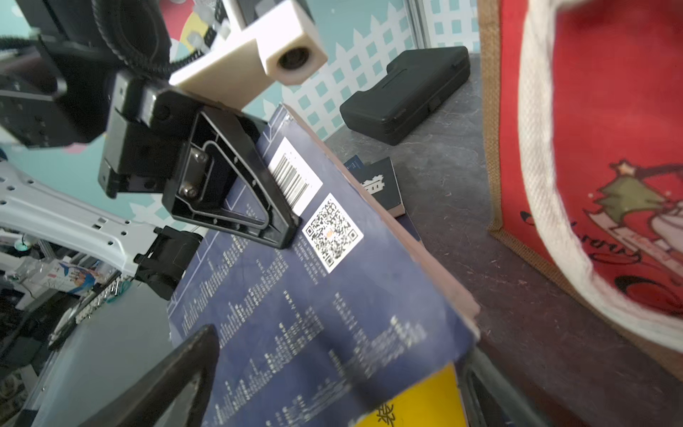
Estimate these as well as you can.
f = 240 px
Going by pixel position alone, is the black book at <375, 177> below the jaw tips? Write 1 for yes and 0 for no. 0.
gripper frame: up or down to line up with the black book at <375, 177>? Move down.
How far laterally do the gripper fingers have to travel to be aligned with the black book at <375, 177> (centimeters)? 6.4 cm to the right, more or less.
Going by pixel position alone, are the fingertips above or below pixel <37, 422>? The fingertips appear above pixel <37, 422> in the image.
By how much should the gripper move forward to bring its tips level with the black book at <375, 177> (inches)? Approx. 12.7 in.
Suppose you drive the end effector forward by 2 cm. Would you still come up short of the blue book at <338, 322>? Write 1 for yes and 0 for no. 0
